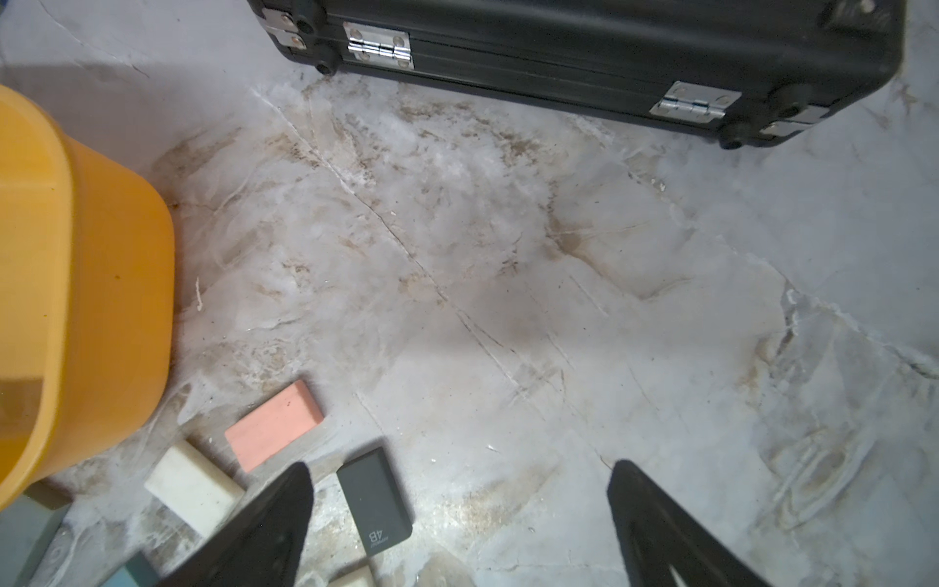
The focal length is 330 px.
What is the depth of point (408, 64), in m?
0.174
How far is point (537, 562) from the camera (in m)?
0.181
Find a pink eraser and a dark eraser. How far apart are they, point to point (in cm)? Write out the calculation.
Pink eraser: at (275, 423), depth: about 17.6 cm
Dark eraser: at (375, 502), depth: about 17.2 cm
Difference in the image plane: about 6.6 cm
Depth difference = 17.6 - 17.2 = 0.4 cm
Total distance = sqrt(difference in the image plane^2 + depth difference^2) = sqrt(6.6^2 + 0.4^2) = 6.6 cm
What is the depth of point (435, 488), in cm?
18.3
